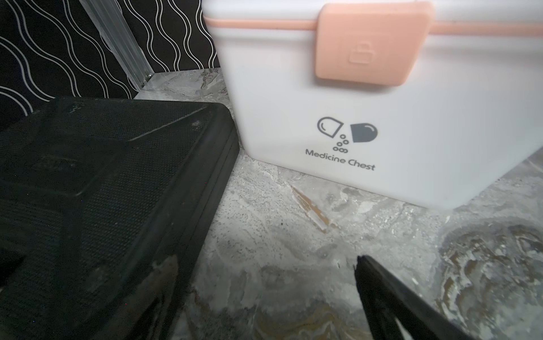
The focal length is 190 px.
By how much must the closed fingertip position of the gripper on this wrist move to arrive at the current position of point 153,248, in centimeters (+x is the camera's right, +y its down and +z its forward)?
(-6.7, -0.3, 1.6)

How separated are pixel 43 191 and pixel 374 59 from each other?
0.762 feet

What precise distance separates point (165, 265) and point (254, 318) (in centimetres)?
7.4

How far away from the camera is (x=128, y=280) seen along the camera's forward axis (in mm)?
97

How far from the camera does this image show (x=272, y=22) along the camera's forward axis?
0.341ft

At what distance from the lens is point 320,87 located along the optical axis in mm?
119

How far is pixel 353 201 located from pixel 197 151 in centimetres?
14.3

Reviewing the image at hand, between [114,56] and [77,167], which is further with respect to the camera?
[114,56]

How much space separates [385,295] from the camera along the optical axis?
0.242 feet

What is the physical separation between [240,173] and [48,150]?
17.2cm

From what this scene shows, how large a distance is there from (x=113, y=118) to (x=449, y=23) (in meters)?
0.257

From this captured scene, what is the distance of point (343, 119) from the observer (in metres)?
0.130

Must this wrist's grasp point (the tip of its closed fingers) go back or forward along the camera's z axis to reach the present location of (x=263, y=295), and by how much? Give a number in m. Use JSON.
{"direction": "forward", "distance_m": 0.041}

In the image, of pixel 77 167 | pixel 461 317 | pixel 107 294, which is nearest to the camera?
pixel 107 294

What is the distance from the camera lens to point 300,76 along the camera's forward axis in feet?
0.392

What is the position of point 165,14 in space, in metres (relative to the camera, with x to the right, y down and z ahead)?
(-0.195, -0.262, 0.363)

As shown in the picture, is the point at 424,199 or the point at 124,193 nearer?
the point at 124,193

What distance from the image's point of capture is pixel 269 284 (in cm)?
14.0

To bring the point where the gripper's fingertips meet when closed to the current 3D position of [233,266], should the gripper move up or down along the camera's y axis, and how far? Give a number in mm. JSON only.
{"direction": "down", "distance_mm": 26}

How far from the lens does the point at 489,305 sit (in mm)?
120

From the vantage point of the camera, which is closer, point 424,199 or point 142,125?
point 424,199

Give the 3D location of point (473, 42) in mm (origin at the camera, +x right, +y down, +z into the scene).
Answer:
(86, -46, 79)

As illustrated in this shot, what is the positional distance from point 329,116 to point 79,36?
43.0 cm

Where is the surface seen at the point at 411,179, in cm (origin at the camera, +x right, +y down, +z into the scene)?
(10.9, 1.3, 14.4)

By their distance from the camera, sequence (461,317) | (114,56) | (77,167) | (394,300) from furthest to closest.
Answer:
(114,56) > (77,167) > (461,317) > (394,300)

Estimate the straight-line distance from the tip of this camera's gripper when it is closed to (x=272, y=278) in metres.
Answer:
0.056

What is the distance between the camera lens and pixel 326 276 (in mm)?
139
